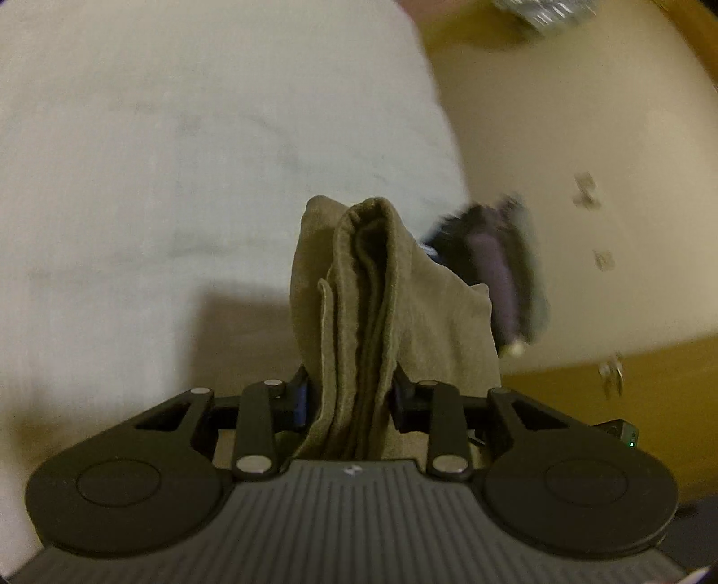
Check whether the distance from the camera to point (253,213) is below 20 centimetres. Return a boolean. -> false
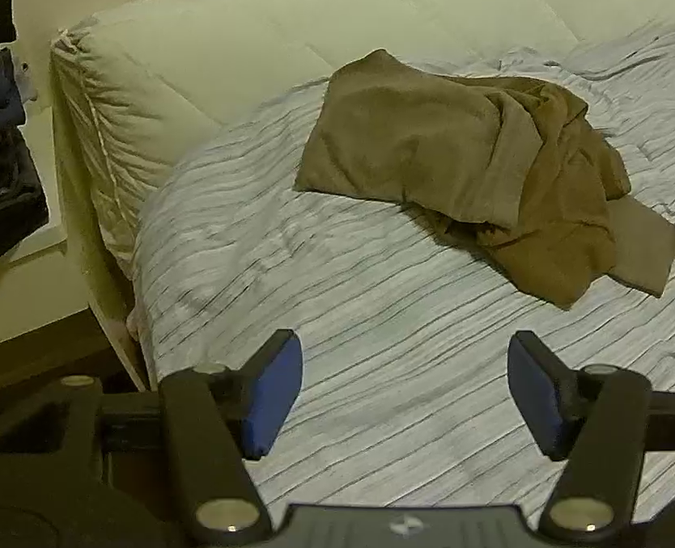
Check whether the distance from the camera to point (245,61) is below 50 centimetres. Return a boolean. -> false
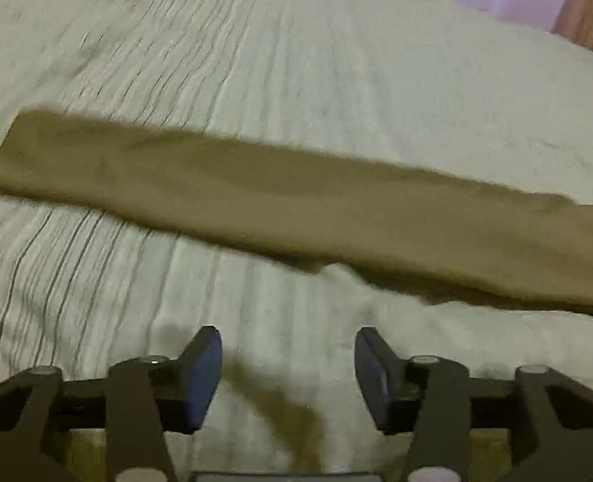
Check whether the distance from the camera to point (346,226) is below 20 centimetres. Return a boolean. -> false
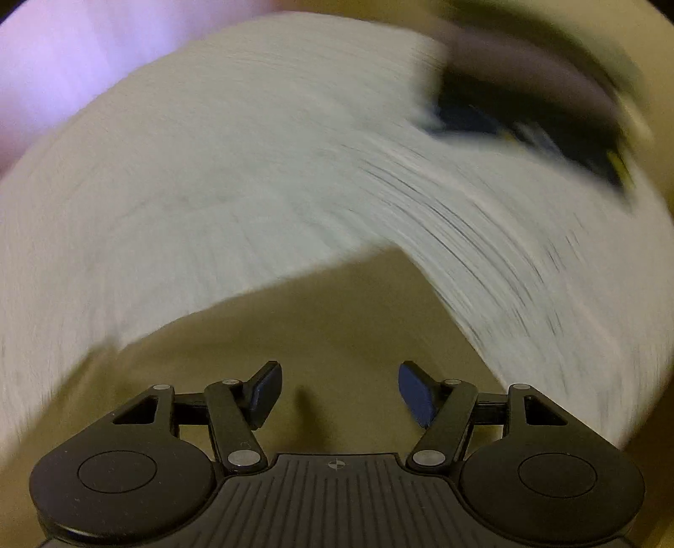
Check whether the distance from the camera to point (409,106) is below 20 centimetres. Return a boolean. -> false
